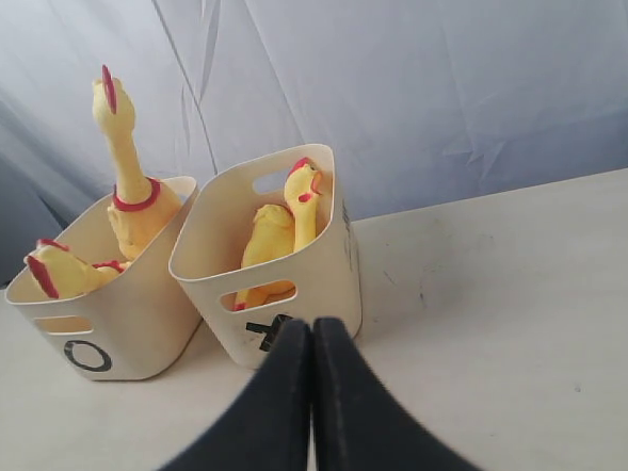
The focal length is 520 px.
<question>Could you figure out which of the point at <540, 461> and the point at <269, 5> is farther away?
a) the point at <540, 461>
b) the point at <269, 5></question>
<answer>b) the point at <269, 5></answer>
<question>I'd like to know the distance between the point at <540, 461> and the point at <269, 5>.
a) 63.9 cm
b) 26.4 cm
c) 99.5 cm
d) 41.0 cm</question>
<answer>a) 63.9 cm</answer>
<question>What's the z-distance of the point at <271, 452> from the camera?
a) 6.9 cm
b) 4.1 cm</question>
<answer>a) 6.9 cm</answer>
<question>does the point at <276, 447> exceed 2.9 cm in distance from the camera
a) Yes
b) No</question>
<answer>a) Yes</answer>
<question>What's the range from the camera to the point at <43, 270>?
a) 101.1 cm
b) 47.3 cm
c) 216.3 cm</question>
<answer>b) 47.3 cm</answer>
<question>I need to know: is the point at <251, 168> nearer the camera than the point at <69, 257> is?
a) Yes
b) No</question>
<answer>b) No</answer>
